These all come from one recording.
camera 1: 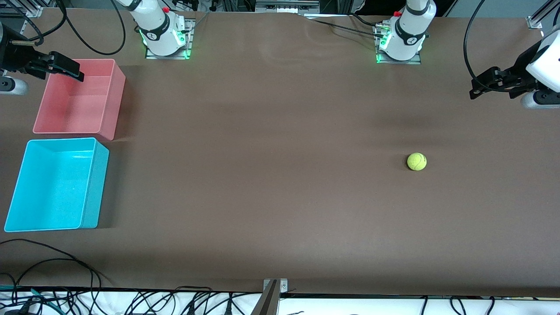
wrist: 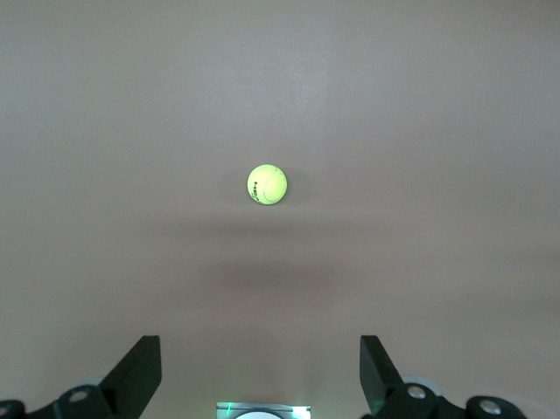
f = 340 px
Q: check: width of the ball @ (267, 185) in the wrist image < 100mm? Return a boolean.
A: True
